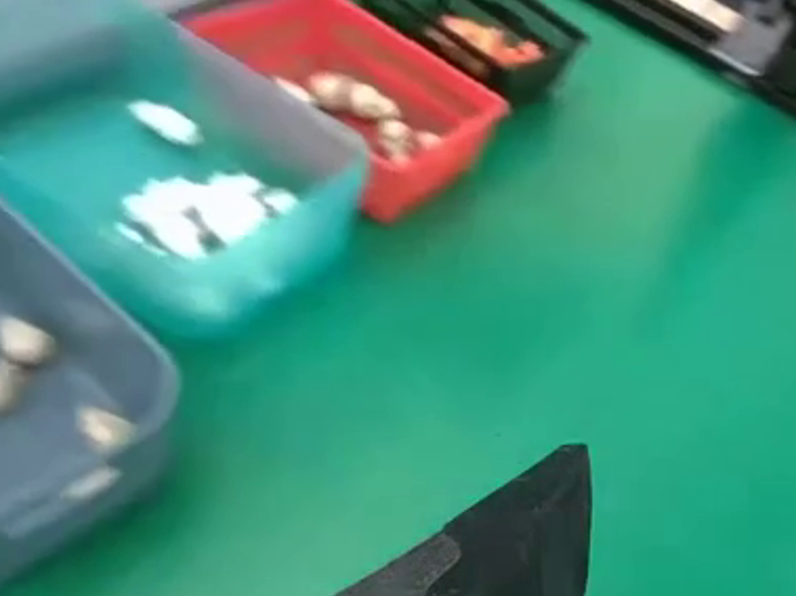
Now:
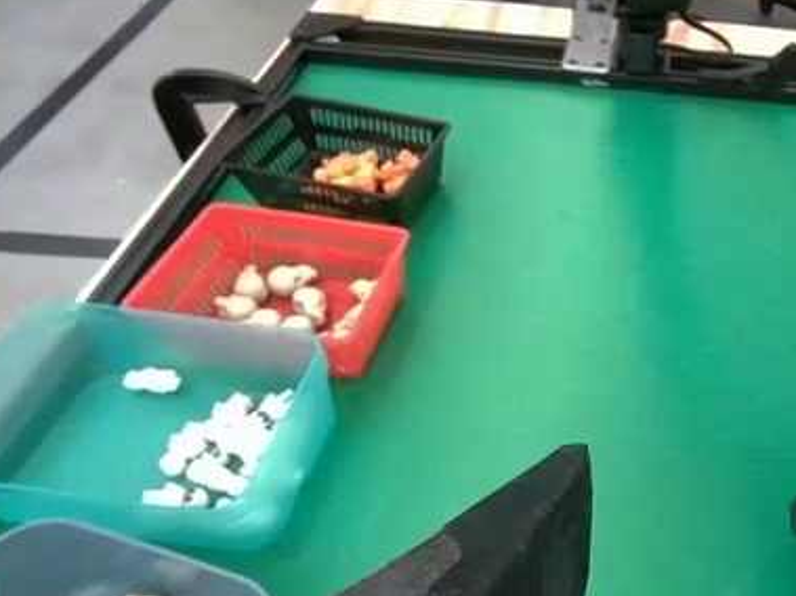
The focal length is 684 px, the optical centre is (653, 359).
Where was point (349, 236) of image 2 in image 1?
[444, 81]
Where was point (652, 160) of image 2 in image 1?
[764, 170]
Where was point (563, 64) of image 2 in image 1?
[714, 49]
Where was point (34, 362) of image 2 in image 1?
[50, 34]
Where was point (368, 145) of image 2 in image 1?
[496, 24]
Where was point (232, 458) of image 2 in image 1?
[211, 237]
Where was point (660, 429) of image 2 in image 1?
[677, 419]
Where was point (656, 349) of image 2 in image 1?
[702, 340]
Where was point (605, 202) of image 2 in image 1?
[705, 184]
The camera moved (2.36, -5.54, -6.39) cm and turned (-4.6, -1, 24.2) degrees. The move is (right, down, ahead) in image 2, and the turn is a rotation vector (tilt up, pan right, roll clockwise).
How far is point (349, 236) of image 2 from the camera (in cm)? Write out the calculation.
In image 1: (444, 81)
Lens distortion: small
Without the rotation = (444, 81) rotated by (4.6, 1, -24.2) degrees = (341, 131)
Shift in y = 131 - 236 = -105 px
Pixels from centre = 131 - 359 = -228 px
Depth = (focal length * move down - pixels from centre * move ahead) / shift = (684 * (-5.54) - (-228) * (-6.39)) / (-105) = (-3789.36 - 1456.92) / (-105) = -5246.28 / (-105) = 50.0 cm
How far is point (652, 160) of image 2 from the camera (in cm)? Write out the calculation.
In image 1: (764, 170)
Lens distortion: small
Without the rotation = (764, 170) rotated by (4.6, 1, -24.2) degrees = (678, 78)
Shift in y = 78 - 160 = -82 px
Pixels from centre = 78 - 359 = -281 px
Depth = (focal length * move down - pixels from centre * move ahead) / shift = (684 * (-5.54) - (-281) * (-6.39)) / (-82) = (-3789.36 - 1795.59) / (-82) = -5584.95 / (-82) = 68.1 cm
